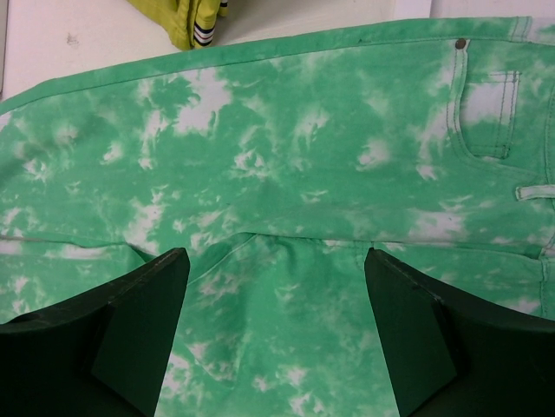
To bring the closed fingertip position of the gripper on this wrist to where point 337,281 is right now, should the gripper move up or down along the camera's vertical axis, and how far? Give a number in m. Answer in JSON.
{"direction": "down", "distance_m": 0.042}

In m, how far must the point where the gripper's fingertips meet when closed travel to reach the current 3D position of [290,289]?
0.150

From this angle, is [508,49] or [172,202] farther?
[172,202]

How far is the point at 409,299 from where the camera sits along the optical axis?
0.318 ft

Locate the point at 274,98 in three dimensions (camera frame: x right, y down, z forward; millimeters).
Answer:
(0, -101, 319)

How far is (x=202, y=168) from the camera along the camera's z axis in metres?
0.339

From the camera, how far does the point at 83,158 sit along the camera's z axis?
381 mm

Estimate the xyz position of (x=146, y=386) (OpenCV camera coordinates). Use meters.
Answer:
(-0.039, 0.055, 0.103)

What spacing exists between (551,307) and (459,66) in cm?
19.8

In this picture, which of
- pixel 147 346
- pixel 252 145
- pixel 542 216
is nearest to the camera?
pixel 147 346

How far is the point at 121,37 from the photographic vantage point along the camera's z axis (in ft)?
1.259

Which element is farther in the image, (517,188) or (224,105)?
(224,105)

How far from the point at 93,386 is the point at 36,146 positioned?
42.9 cm

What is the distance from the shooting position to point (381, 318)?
0.432 feet

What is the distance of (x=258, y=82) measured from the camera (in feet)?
1.062

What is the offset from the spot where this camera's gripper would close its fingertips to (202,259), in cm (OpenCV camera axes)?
(-5.9, 2.2, 13.2)

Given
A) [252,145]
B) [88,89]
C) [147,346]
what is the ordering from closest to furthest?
1. [147,346]
2. [252,145]
3. [88,89]

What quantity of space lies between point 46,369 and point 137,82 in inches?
14.46

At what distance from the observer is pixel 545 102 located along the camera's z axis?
0.259 metres

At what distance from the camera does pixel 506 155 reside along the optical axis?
0.854 ft

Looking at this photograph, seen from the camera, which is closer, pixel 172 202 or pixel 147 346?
pixel 147 346

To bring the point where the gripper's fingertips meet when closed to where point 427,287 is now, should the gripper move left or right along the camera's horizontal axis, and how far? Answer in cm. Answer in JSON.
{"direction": "right", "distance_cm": 4.2}

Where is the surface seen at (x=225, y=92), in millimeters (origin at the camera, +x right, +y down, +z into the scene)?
(-49, -113, 338)

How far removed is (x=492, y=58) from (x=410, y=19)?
0.237ft

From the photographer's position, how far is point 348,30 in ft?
0.961

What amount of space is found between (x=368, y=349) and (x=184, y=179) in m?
0.231

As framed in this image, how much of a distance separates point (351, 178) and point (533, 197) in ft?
0.440
